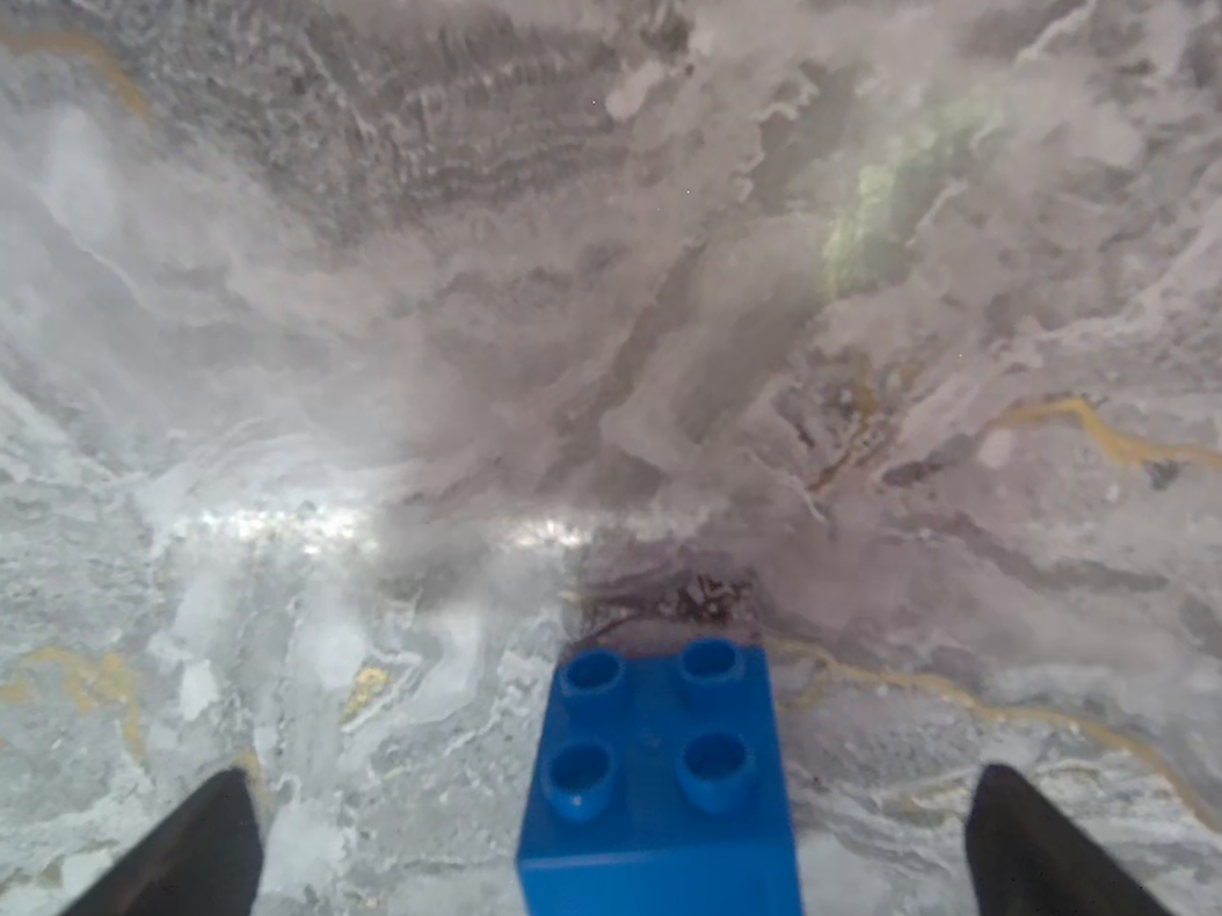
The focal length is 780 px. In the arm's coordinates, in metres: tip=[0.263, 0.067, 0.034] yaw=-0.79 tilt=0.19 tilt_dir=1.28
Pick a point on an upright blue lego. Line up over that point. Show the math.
Upright blue lego: pixel (660, 870)
Spot straight below the gripper: (596, 813)
Gap right in the picture: about 0.008 m
Gap up in the picture: about -0.001 m
Picture right, in the arm's axes = (cos(yaw), sin(yaw)) = (cos(-0.79), sin(-0.79)) = (0.704, -0.710)
Picture up, in the arm's axes = (-sin(yaw), cos(yaw)) = (0.710, 0.704)
Move = gap right * picture right + gap up * picture up = 0.008 * (0.704, -0.710) + (-0.001) * (0.710, 0.704) = (0.005, -0.006) m
New position = tip + move = (0.263, 0.067) + (0.005, -0.006) = (0.268, 0.061) m
Distance to move = sqrt(0.005^2 + (-0.006)^2) = 0.008 m
Lined up before moving (within 0.02 m)? 0.008 < 0.02, so yes
